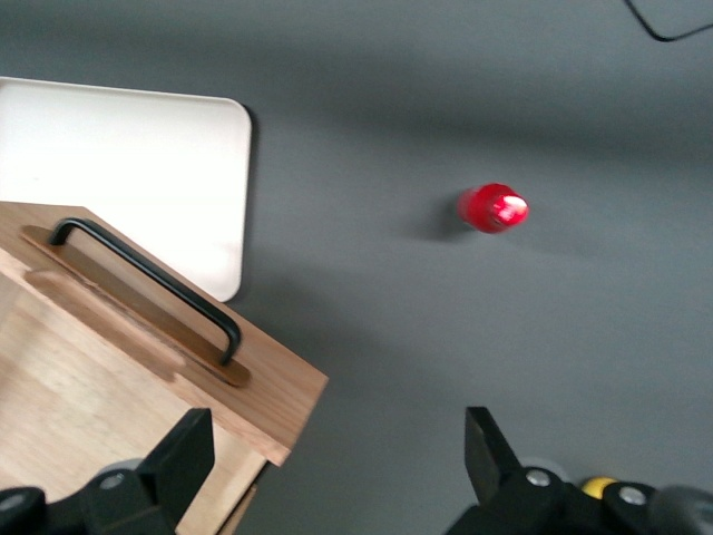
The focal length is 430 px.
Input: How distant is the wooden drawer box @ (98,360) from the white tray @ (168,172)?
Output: Estimated: 28.4 cm.
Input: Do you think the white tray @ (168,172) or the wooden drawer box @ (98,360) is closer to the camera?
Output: I'd say the wooden drawer box.
